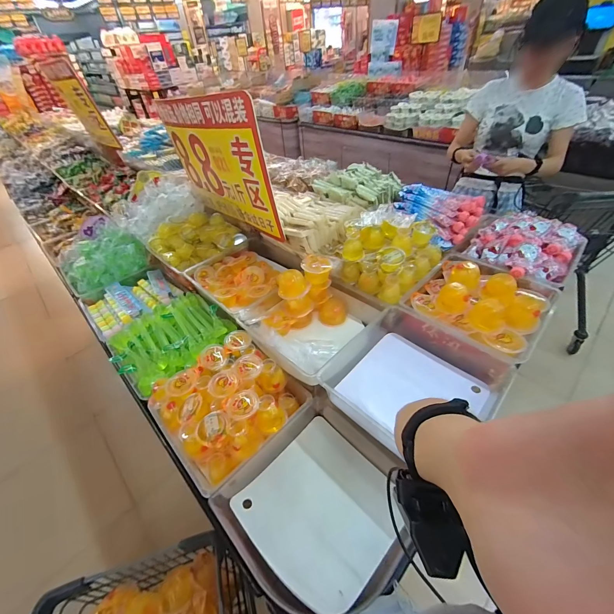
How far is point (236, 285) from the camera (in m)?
0.917
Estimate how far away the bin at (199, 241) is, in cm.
108.7
